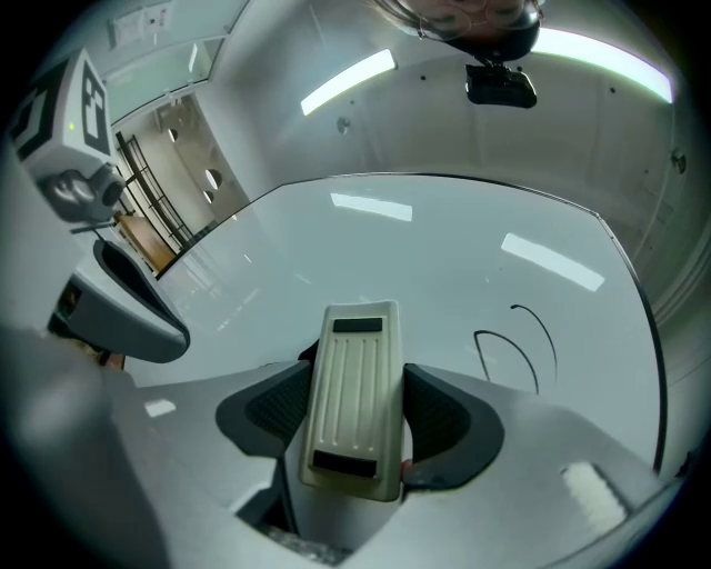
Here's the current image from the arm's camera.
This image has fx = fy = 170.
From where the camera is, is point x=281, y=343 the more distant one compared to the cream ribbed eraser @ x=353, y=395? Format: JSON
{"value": true}
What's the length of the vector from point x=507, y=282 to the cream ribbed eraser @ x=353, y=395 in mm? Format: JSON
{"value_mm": 180}
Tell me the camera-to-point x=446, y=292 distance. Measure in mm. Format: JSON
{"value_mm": 152}
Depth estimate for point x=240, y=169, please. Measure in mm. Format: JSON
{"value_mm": 1950}
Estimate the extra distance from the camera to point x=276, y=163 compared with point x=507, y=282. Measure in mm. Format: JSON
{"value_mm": 1752}
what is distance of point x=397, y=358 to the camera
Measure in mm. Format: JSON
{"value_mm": 68}
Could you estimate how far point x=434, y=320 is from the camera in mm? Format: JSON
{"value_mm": 135}
